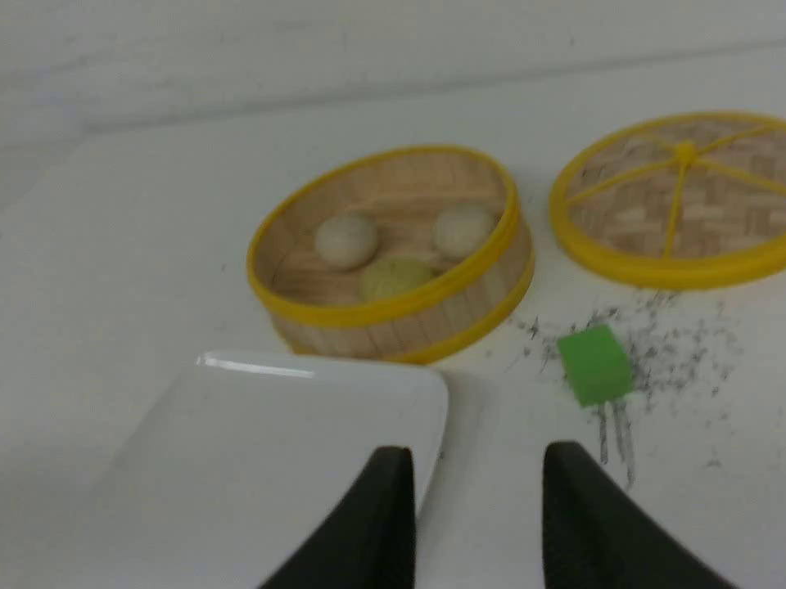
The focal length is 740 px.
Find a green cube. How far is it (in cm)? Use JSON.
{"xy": [595, 361], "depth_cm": 44.8}
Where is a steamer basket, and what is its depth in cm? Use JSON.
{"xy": [697, 201], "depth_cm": 54.1}
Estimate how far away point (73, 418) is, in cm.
60.6
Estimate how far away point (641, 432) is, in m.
0.441
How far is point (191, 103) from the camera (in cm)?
102.8
